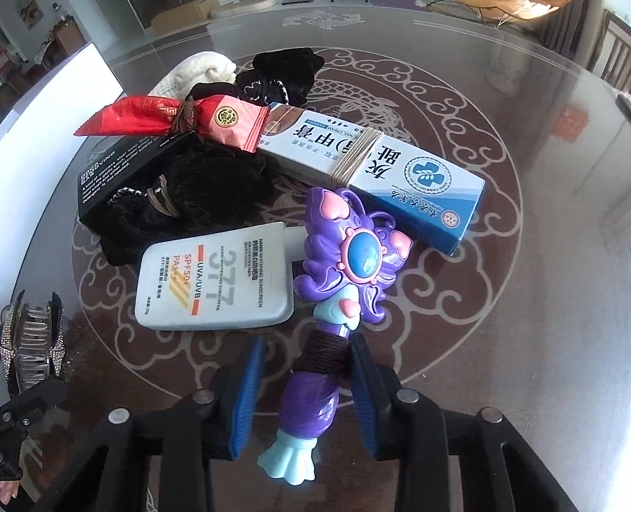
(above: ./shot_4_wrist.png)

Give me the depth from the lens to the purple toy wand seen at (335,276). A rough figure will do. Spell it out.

Eleven centimetres

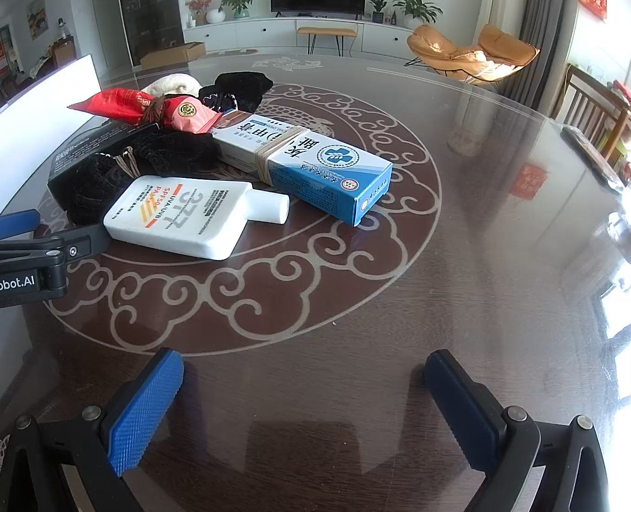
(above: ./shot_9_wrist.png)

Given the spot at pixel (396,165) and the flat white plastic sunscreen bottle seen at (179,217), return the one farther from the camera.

The spot at pixel (396,165)

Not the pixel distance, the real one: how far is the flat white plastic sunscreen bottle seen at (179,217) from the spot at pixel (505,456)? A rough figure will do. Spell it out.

Seventeen centimetres

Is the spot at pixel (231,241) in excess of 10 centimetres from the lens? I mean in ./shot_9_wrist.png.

Yes

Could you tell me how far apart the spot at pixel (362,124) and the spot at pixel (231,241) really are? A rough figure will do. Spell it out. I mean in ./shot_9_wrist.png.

Eighteen centimetres

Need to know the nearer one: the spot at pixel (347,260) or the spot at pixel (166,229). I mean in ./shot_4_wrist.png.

The spot at pixel (347,260)

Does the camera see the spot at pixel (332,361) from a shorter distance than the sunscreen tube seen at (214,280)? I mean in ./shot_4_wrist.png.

Yes

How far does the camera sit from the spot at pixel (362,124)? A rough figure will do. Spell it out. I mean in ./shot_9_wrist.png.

Twenty-four centimetres

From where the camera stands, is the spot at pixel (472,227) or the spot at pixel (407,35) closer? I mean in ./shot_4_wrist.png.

The spot at pixel (472,227)

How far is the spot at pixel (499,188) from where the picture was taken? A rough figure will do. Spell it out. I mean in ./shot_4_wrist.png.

Fifteen centimetres

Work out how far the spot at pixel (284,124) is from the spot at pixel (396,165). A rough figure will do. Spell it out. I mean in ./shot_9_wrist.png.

Nine centimetres

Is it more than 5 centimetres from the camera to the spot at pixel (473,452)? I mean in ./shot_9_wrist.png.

Yes

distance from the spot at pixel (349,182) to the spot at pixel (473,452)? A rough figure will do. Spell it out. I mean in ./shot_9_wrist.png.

Thirteen centimetres

